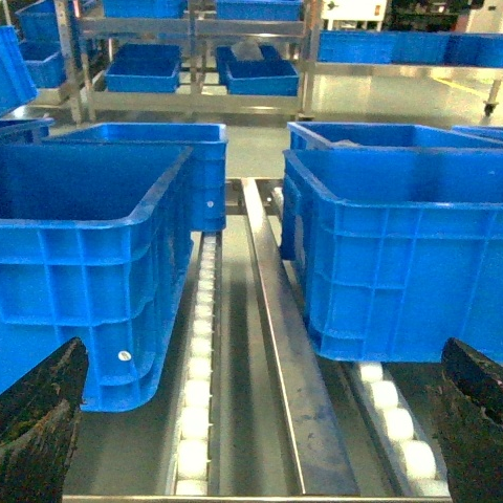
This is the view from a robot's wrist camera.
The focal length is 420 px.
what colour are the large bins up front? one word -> Blue
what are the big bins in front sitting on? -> roller tracks
Looking down from my wrist, is the metal divider rail at pixel (x=288, y=347) off to my left? -> No.
How far does the hand need to go straight ahead to be even with the blue box at pixel (x=33, y=263)? Measure in mm. -> 171
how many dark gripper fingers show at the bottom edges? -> There are two gripper fingers in view.
Forward gap along the tool axis between gripper tips and the metal divider rail at pixel (x=288, y=347)? Measure in mm. -> 227
Please say whether the blue box at pixel (x=33, y=263) lies to the right of the robot's hand. -> No.
